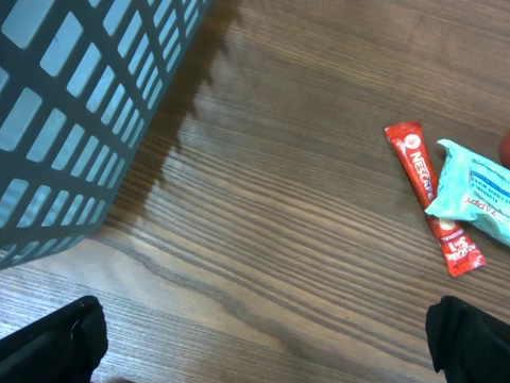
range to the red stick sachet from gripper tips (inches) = 11.2
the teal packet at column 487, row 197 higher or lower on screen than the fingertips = higher
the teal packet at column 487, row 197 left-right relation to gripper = right
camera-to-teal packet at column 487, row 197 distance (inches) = 11.9
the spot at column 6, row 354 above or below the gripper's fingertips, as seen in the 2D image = below
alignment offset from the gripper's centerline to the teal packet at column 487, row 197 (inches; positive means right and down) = 7.5, 2.6
